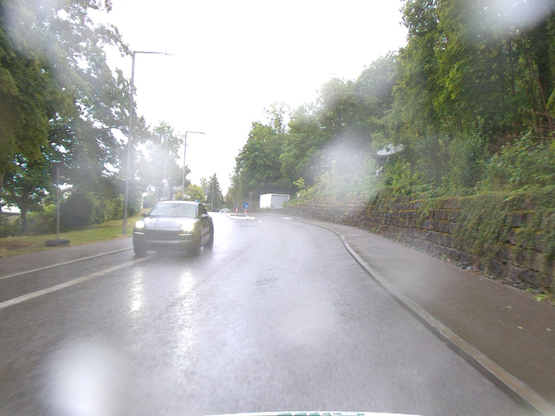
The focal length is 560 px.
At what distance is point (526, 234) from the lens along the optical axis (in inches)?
426

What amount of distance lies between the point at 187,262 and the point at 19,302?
7032mm

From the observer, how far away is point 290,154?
79.1 m

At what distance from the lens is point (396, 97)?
1344 inches

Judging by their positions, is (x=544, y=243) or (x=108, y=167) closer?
(x=544, y=243)

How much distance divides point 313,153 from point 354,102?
30.6ft

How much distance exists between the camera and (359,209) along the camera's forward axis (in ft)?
145

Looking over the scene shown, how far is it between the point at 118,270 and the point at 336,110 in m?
67.7

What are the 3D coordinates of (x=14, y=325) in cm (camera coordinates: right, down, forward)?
(-339, 144, 731)

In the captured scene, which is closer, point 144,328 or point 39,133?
point 144,328

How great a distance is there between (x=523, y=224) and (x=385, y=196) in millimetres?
23865

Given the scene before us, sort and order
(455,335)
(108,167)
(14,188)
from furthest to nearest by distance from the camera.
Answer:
(108,167), (14,188), (455,335)

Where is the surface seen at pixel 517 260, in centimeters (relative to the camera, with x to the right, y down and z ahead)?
(486, 101, 1120)

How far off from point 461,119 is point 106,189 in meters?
19.8

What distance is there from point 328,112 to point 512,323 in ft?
237

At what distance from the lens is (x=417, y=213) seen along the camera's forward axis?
22.4 m

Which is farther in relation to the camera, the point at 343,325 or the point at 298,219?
the point at 298,219

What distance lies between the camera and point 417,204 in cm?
2324

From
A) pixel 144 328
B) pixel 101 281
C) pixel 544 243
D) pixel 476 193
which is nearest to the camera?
pixel 144 328

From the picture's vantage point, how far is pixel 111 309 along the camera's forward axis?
8.62 meters

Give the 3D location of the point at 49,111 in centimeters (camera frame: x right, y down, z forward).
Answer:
(-670, -271, 1661)

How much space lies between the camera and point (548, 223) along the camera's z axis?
10.0m

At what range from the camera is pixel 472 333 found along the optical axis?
678 cm
